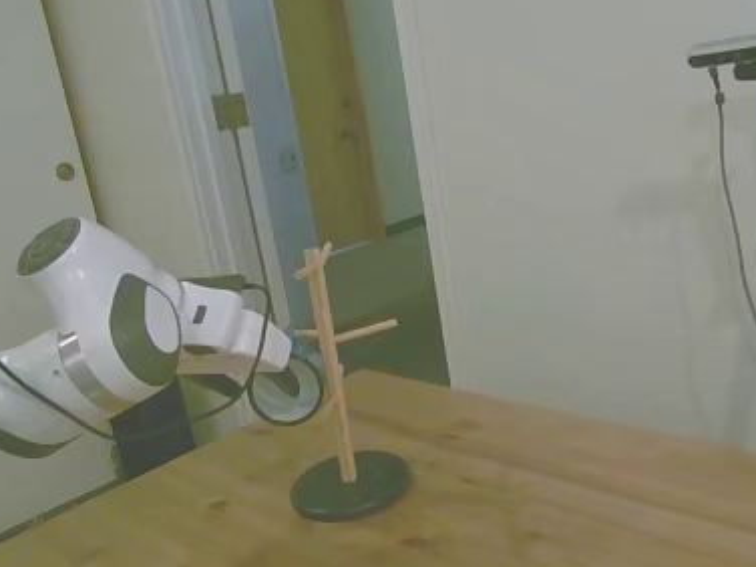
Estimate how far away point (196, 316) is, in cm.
80.1
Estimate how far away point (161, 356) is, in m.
0.692
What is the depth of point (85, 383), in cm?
67.0
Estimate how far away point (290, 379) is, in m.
0.945
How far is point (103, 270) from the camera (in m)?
0.703
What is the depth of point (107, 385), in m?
0.673
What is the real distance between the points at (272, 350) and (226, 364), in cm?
6.8
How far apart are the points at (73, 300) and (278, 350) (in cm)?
22.1
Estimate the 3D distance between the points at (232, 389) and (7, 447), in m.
0.317
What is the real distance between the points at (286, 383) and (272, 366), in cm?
8.6
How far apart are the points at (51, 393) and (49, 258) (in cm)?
11.6
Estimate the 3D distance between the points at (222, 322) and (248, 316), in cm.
3.4
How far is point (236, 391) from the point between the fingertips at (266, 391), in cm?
4.1
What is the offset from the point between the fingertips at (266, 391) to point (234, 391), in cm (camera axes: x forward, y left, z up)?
0.4, 4.1, -0.1
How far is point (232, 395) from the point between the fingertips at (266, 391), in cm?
4.3
